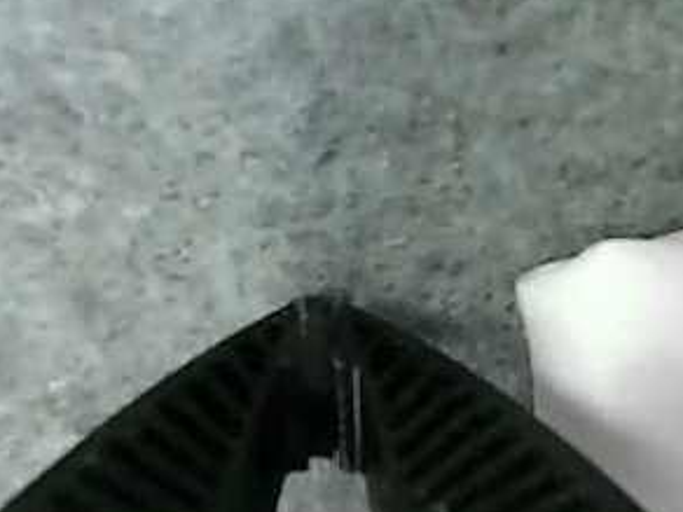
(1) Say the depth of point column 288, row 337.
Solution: roughly 117 mm
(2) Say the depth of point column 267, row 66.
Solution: roughly 111 mm
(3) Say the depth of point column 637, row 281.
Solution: roughly 116 mm
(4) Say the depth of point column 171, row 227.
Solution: roughly 119 mm
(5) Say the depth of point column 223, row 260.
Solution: roughly 121 mm
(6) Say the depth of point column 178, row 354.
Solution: roughly 126 mm
